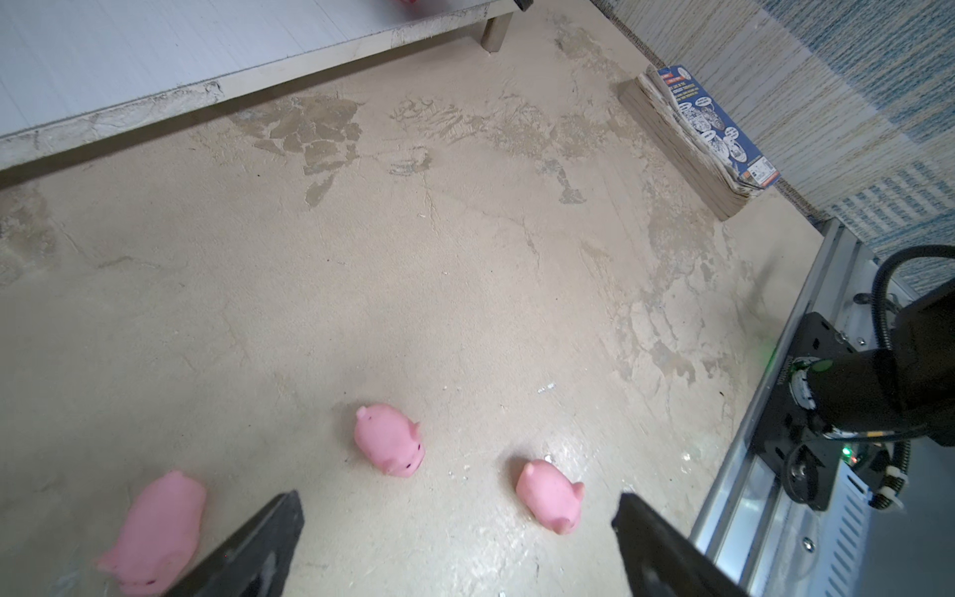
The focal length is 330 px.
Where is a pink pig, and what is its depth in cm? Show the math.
Pixel: (386, 432)
Edges: (357, 419), (421, 461)
Span in the image = sqrt((421 - 357)**2 + (461 - 419)**2) = 77 px
Physical span ~ 4.5 cm
Depth = focal length * physical span / span in the image = 330 * 4.5 / 77 = 19.3 cm
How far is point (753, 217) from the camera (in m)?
0.43
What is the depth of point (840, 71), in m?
0.41
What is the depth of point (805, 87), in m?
0.44
